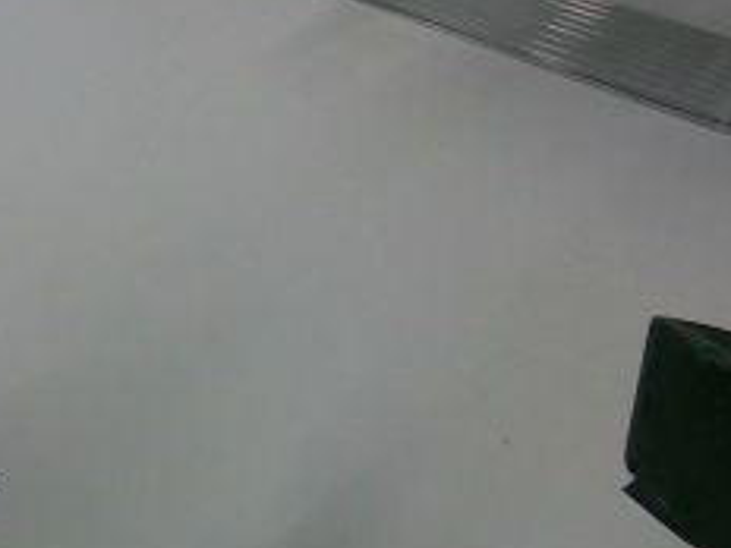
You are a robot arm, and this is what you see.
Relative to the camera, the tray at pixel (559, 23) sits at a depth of 38.2 cm.
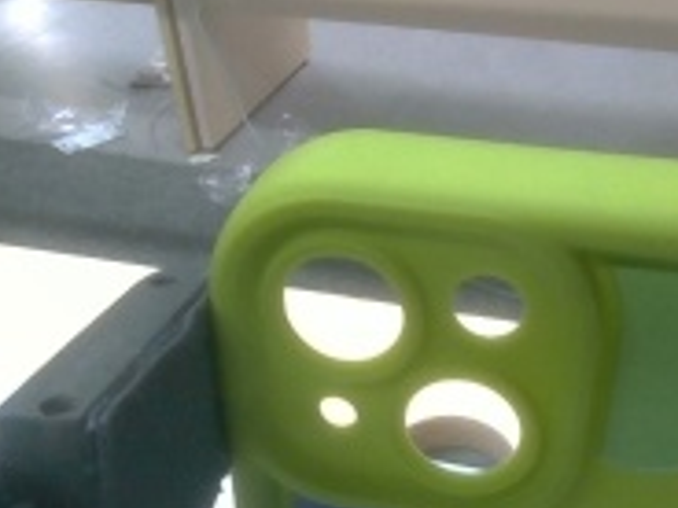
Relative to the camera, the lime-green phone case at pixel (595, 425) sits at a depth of 7.1 cm.
